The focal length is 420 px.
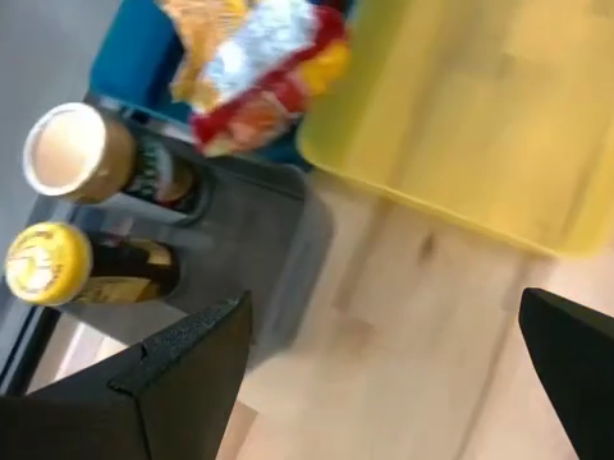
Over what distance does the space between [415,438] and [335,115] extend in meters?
0.232

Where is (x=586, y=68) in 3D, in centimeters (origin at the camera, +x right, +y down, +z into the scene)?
(19.7, -11.5, 27.3)

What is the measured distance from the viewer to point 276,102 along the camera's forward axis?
0.793ft

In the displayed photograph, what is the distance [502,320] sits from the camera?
0.266m

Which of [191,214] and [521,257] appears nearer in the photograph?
[521,257]

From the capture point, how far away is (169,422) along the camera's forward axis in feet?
0.231

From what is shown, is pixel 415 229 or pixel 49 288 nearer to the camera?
pixel 49 288

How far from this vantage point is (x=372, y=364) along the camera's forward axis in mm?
292

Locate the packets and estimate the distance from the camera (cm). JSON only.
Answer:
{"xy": [256, 64], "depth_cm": 23.0}

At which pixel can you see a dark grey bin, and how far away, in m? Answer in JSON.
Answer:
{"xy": [282, 243], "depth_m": 0.329}

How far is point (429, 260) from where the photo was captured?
0.952ft

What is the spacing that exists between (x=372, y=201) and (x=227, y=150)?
116 mm

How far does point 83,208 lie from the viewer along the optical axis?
1.200 feet

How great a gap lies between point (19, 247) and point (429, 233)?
10.31 inches

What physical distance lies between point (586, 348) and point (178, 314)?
31.9 centimetres

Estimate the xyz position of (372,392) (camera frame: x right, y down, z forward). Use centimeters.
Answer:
(4.7, 11.6, 28.9)

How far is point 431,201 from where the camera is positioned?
0.295m

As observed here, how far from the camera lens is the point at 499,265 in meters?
0.273

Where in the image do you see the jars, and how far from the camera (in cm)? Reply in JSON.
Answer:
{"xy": [64, 192], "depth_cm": 25.7}
